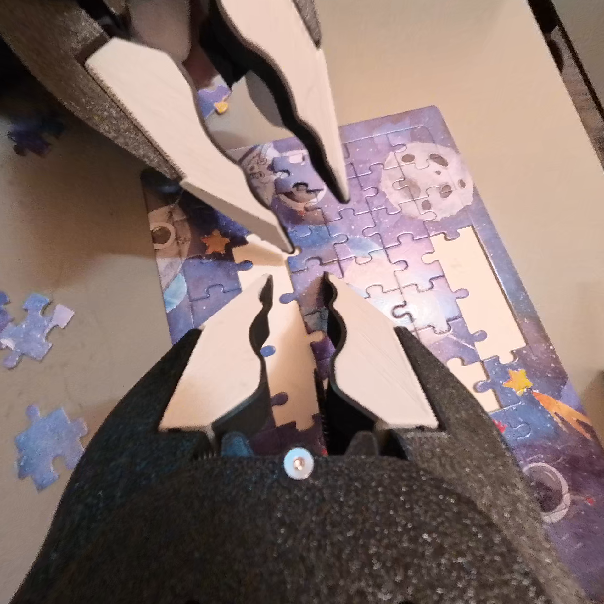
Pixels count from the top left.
Q: Which is nearest the camera out of the surface at (x=323, y=136) and the puzzle at (x=32, y=323)? Answer in JSON.
A: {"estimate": "surface at (x=323, y=136)"}
Q: I need to know which is nearer the camera, the surface at (x=260, y=159) or the surface at (x=155, y=70). Answer in JSON.
A: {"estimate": "surface at (x=155, y=70)"}
Q: Going by depth from the camera, is the surface at (x=99, y=85) the nearer one relative to the surface at (x=372, y=302)? Answer in JSON.
A: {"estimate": true}
